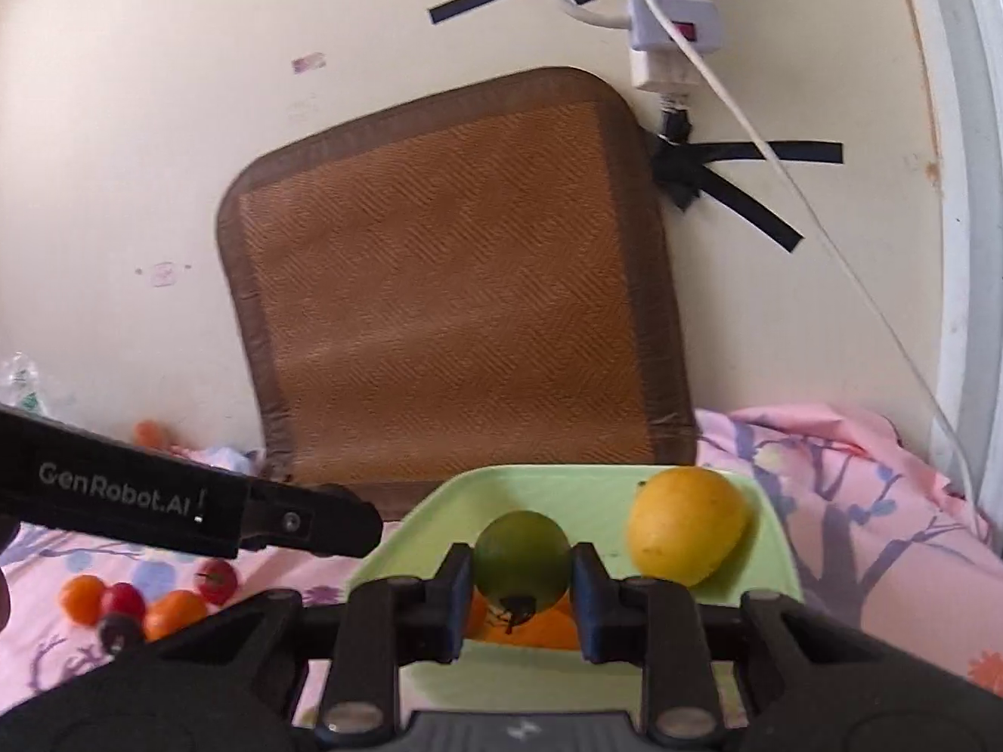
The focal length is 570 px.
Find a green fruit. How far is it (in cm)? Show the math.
Pixel: (521, 553)
Edges: (489, 524), (556, 602)
Apparent size = √((556 − 489)² + (602 − 524)²) = 103 px
Physical size ≈ 2.5 cm
Distance = focal length × physical size / apparent size = 570 × 2.5 / 103 = 13.8 cm
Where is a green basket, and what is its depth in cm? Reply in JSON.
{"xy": [589, 502], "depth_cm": 32.2}
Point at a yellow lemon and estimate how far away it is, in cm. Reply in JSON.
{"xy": [689, 516], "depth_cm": 25.1}
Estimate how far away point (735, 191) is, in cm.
40.1
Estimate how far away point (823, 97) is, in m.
0.36
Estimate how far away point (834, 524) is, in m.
0.30
